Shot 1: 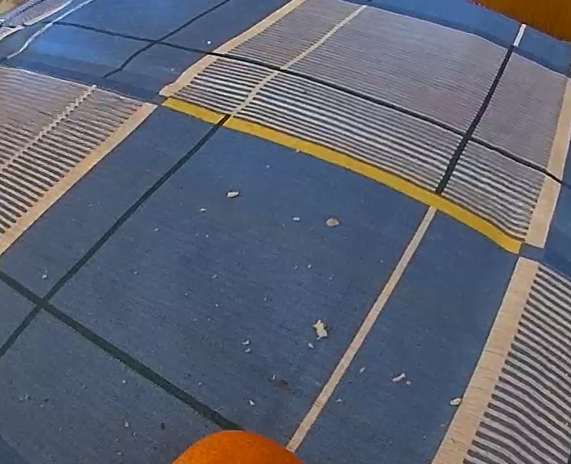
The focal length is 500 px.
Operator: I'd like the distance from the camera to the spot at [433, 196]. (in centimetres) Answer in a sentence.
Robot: The camera is 18.4 cm from the spot at [433, 196].
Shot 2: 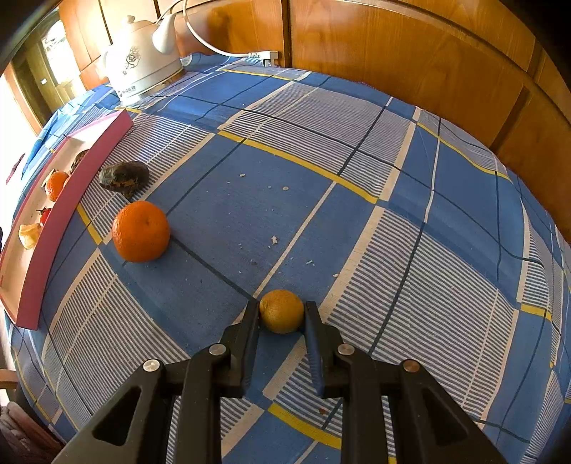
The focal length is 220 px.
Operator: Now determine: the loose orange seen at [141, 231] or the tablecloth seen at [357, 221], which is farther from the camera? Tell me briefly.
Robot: the tablecloth
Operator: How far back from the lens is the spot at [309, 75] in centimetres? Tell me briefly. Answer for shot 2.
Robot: Close to 25.6 cm.
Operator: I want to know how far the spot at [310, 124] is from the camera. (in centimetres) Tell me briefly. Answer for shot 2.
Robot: 19.6 cm, roughly.
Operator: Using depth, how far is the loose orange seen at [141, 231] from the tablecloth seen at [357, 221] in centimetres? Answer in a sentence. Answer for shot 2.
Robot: I get 14.3 cm.
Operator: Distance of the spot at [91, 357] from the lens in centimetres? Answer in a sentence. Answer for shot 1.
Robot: It's about 13.9 cm away.
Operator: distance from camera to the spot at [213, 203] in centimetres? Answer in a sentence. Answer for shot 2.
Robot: The camera is 15.8 cm from the spot at [213, 203].
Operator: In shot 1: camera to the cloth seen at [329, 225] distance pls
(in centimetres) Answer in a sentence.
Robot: I'd estimate 17.4 cm.
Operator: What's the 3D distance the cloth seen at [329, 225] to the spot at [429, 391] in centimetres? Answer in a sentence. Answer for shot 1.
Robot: I get 6.8 cm.
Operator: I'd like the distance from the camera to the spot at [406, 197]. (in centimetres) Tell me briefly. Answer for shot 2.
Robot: About 15.4 cm.
